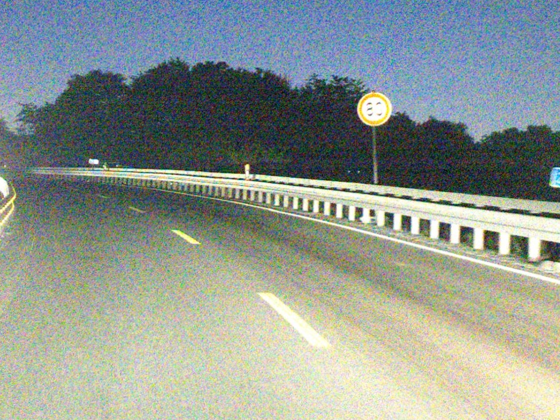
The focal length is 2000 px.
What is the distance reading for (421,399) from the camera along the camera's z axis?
12361mm

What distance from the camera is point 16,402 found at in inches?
473

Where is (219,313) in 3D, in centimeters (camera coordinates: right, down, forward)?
(-56, 97, 1876)

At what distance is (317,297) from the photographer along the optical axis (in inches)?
824

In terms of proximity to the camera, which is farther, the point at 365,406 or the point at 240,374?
the point at 240,374

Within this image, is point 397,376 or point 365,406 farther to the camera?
point 397,376

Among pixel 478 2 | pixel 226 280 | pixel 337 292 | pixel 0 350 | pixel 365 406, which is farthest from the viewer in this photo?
pixel 478 2

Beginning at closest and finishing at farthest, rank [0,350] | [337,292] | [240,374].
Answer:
[240,374]
[0,350]
[337,292]

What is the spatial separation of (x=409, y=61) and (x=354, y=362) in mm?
31100

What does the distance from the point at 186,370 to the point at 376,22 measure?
31.8 metres

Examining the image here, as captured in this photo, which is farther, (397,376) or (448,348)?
(448,348)

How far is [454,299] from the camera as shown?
68.8ft

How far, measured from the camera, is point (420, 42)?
45.1m

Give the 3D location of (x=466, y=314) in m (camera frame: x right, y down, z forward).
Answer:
(1.77, 0.98, 19.09)

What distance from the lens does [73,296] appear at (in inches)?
817

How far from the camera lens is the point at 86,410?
462 inches

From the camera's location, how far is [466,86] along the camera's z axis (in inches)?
1771

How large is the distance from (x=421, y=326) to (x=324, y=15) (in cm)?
2771

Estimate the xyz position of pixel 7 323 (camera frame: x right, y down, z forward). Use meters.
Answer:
(-2.42, 1.00, 17.65)

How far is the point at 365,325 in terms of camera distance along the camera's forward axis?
1769cm

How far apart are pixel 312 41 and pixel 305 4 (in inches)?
34.0

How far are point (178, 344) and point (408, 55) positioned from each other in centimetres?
3009

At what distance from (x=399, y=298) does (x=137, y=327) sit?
465 centimetres
